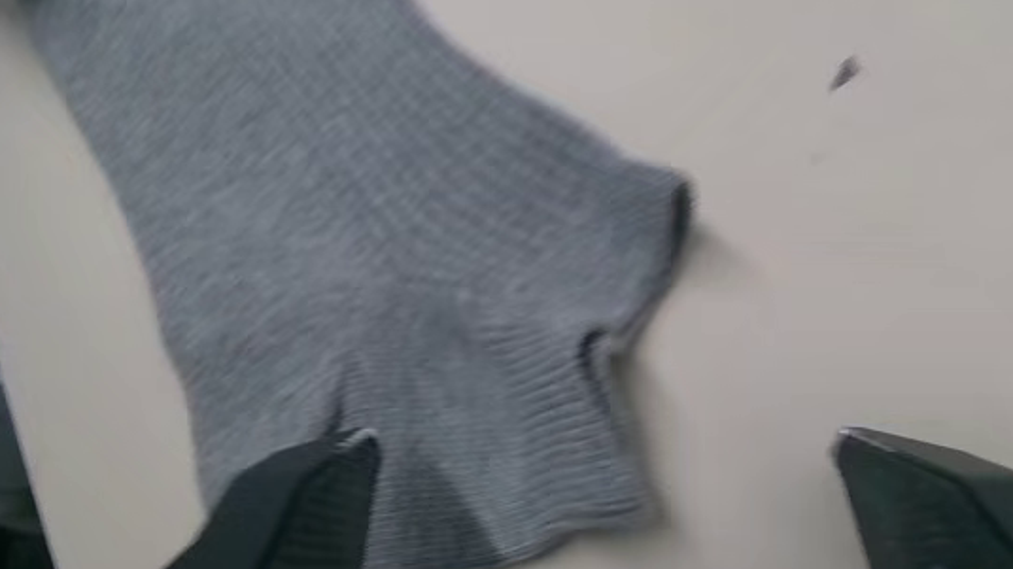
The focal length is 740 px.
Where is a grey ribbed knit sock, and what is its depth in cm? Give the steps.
Location: (392, 246)
Edge pixels: (155, 297), (589, 134)
Size in the image = sqrt((589 - 155)^2 + (297 - 134)^2) = 464 px
Physical size: about 8.7 cm
Distance from the camera = focal length * physical size / size in the image = 740 * 8.7 / 464 = 13.9 cm
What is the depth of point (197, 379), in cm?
13.1
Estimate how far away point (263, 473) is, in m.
0.078
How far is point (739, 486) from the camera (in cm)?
10.3
